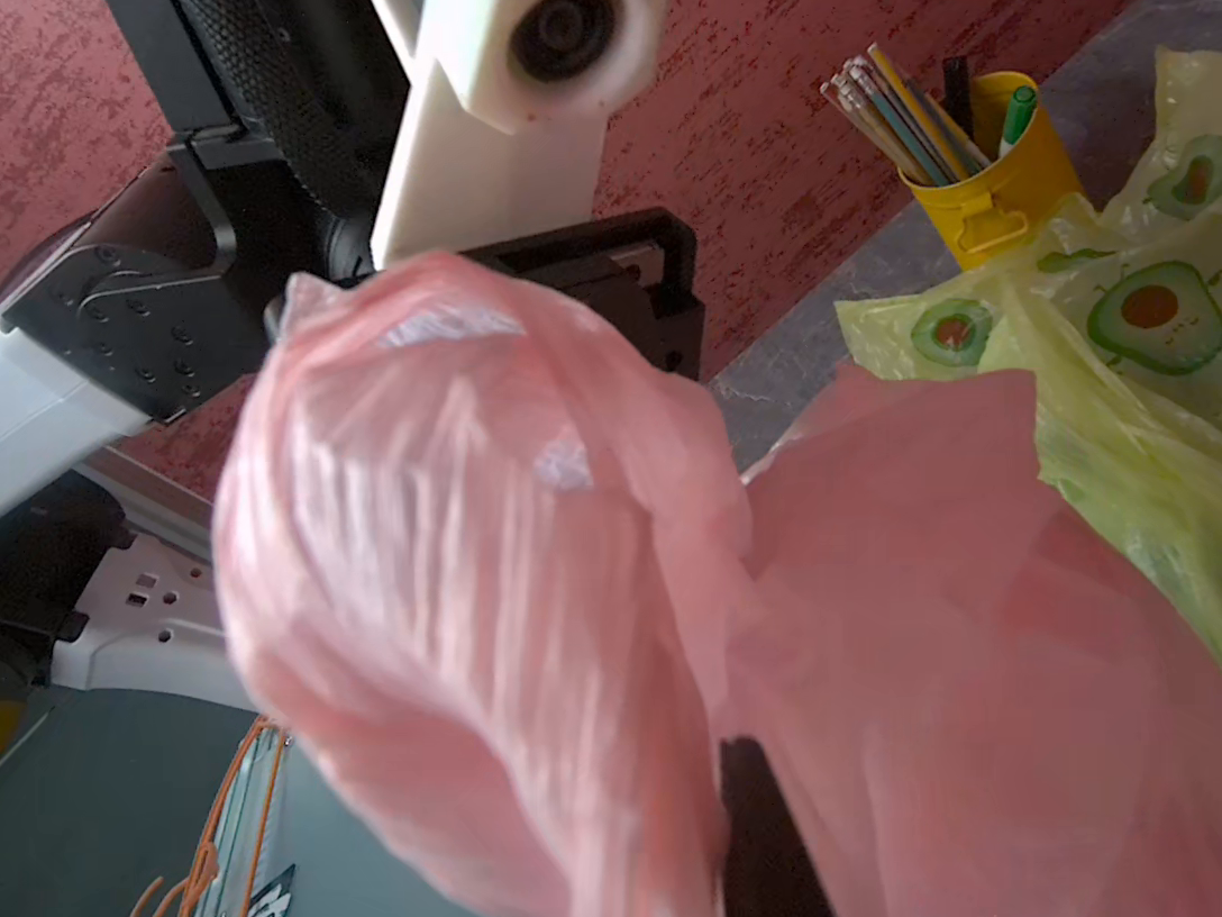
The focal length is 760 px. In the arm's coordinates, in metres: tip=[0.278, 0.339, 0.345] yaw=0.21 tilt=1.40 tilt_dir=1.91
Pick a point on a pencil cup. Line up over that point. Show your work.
Pencil cup: at (992, 210)
Spot straight below the gripper: below the image
Gap right in the image ≈ 0.079 m
Gap up in the image ≈ 0.376 m
Image right, in the arm's axes = (cos(yaw), sin(yaw)) = (cos(0.21), sin(0.21)) = (0.978, 0.208)
Image up, in the arm's axes = (-sin(yaw), cos(yaw)) = (-0.208, 0.978)
Move = gap right · image right + gap up · image up = 0.079 · (0.978, 0.208) + 0.376 · (-0.208, 0.978) = (-0.001, 0.384) m
New position = tip + move = (0.278, 0.339) + (-0.001, 0.384) = (0.277, 0.723) m
Length of the move = √((-0.001)² + 0.384²) = 0.384 m
Lined up already (within 0.02 m)? 0.384 ≥ 0.02, so no
